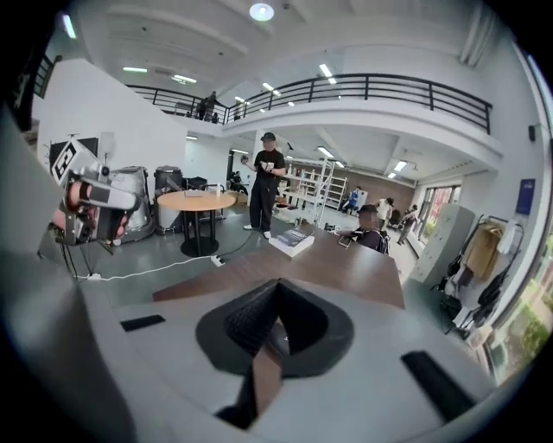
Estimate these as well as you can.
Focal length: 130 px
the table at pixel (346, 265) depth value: 0.68 m.
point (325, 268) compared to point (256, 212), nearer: Point (325, 268).
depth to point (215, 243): 1.94 m.
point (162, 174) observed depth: 1.98 m.
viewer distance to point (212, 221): 1.79 m.
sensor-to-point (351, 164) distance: 5.68 m.
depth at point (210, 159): 6.06 m.
